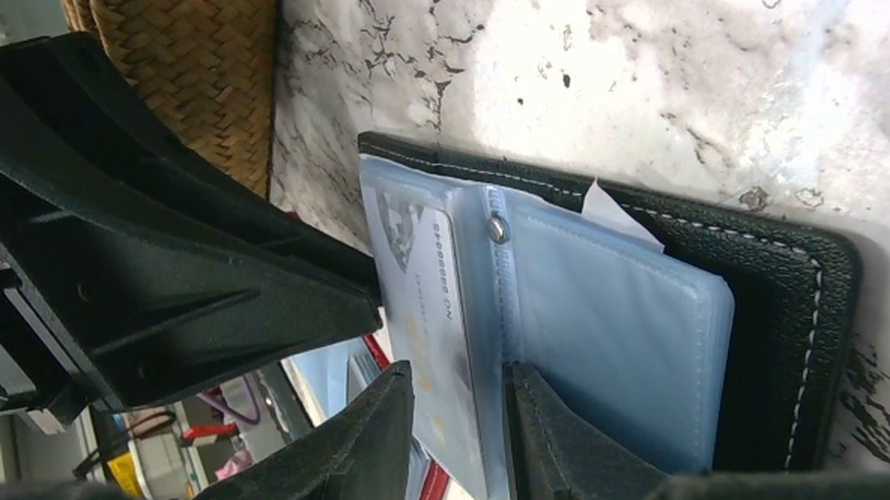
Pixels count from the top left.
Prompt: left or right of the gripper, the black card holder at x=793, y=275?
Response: right

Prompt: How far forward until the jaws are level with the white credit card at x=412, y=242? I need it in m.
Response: 0.03

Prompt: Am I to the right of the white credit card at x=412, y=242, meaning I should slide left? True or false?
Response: True.

